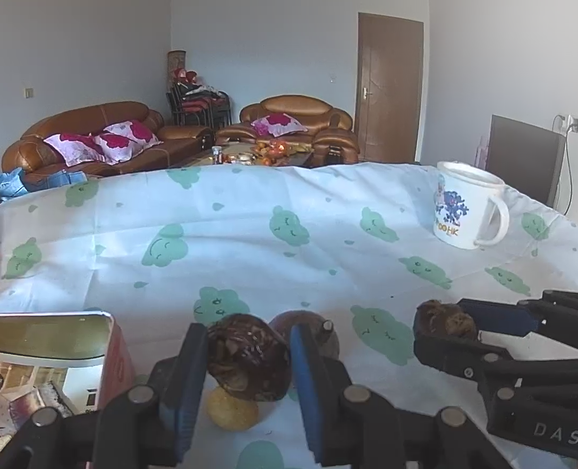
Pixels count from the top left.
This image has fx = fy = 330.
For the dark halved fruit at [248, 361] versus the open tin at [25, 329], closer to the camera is the dark halved fruit.
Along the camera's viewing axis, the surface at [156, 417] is 2.6 inches out.
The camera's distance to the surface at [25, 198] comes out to 12.4 inches.
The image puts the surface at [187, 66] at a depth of 158.4 inches.
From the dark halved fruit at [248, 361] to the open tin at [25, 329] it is 6.5 inches.
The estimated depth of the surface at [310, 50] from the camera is 148.9 inches.
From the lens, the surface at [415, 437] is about 2.5 inches away.
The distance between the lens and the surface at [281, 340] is 4.6 inches.
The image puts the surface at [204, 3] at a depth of 142.4 inches.
